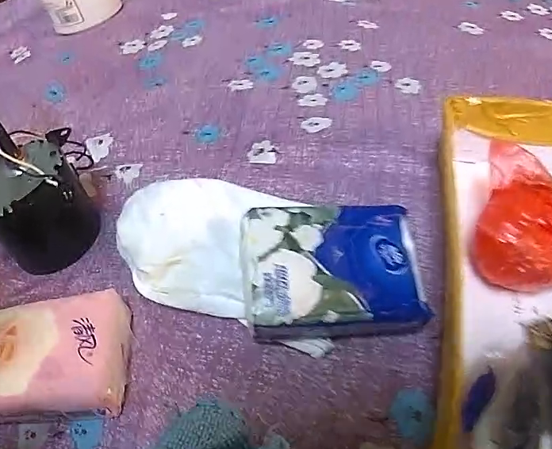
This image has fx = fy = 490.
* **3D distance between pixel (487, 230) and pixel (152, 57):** 333 mm
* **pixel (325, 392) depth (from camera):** 185 mm
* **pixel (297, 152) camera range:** 287 mm
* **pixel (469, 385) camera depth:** 149 mm
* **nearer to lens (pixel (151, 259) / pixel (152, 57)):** Pixel (151, 259)
